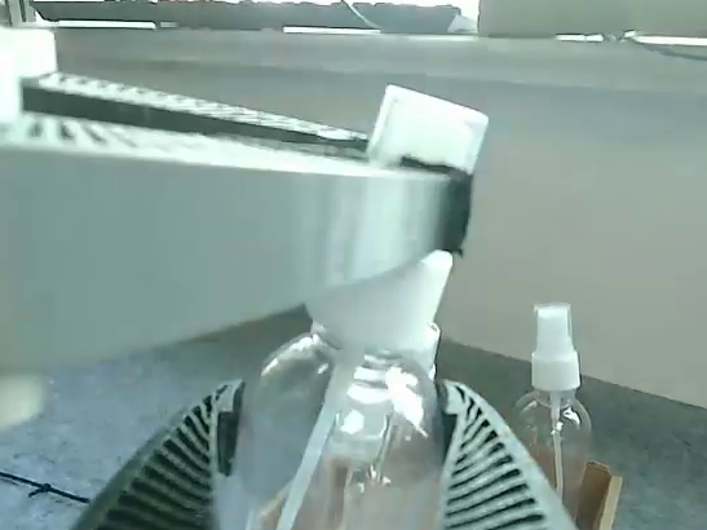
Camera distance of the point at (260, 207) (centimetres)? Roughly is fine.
7 cm

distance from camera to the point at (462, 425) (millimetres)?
108 mm

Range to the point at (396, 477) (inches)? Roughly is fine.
4 in

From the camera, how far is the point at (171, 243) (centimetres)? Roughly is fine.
6 cm

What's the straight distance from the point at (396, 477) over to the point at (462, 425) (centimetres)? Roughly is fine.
2 cm

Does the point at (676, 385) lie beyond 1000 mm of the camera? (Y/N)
N

